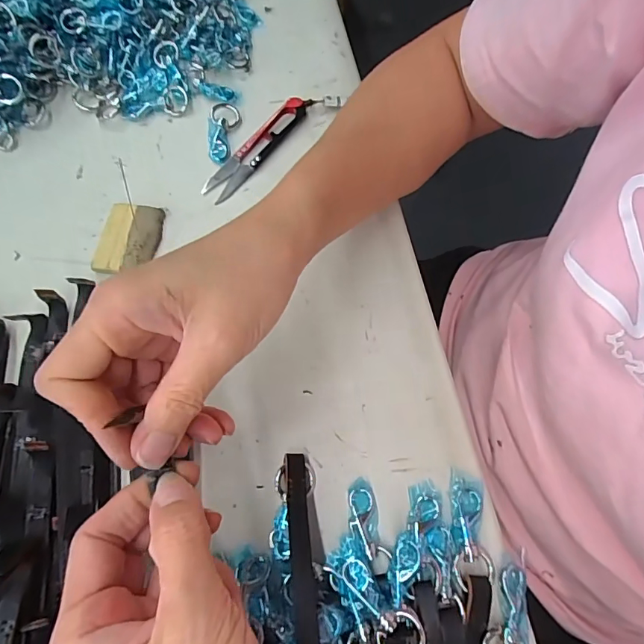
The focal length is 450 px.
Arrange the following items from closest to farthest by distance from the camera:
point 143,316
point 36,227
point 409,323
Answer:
point 143,316 < point 409,323 < point 36,227

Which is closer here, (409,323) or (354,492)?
(354,492)

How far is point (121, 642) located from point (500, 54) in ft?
1.112

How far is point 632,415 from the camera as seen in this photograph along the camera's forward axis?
0.756ft

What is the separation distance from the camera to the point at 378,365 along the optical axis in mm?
286

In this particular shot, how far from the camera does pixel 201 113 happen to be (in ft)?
1.167

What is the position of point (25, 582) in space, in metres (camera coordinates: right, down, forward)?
(-0.150, 0.132, 0.233)

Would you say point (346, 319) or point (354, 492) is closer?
point (354, 492)

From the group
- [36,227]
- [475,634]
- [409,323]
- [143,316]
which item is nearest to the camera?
[143,316]

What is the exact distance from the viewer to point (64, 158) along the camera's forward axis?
355 millimetres

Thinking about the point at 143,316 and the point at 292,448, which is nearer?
the point at 143,316

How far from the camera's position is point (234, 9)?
39.2 cm

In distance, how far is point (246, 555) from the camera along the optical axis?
250 mm

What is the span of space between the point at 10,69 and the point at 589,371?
460mm

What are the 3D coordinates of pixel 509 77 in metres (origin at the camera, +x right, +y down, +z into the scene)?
(0.111, -0.145, 0.267)

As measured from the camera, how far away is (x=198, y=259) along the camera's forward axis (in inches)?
7.71

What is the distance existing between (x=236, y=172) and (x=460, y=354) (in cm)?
24.0

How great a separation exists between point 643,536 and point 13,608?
31.4cm

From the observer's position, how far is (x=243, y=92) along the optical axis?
0.365 meters

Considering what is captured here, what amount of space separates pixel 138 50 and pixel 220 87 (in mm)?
79

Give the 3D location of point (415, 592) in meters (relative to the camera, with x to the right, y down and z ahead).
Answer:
(0.048, 0.138, 0.233)

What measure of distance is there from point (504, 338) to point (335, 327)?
0.499 ft

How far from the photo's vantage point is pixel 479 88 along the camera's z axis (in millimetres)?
286
